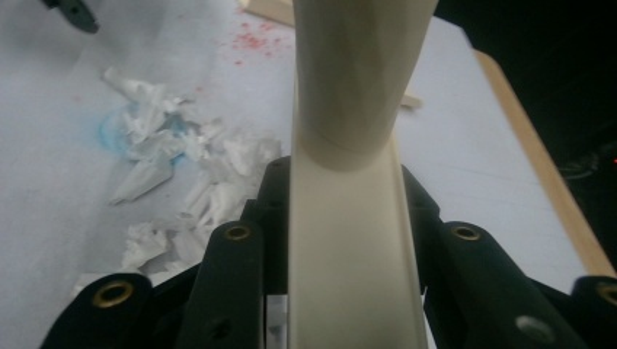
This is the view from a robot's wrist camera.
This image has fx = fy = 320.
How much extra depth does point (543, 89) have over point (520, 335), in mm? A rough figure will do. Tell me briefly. It's 1108 millimetres farther away.
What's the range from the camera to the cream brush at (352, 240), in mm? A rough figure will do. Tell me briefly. The depth is 75 millimetres.
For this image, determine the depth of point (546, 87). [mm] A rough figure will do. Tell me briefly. Depth: 1147 millimetres.
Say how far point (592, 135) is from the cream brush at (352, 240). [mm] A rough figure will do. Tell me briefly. My estimate is 1726 millimetres.
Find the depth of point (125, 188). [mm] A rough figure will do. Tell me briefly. I'd say 164 millimetres.
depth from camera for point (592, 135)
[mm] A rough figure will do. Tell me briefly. Point (592, 135) sits about 1317 millimetres away.
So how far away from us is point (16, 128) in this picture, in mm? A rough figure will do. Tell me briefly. It's 158 millimetres away.
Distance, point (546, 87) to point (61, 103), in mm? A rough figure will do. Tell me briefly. I'd say 1429 millimetres.
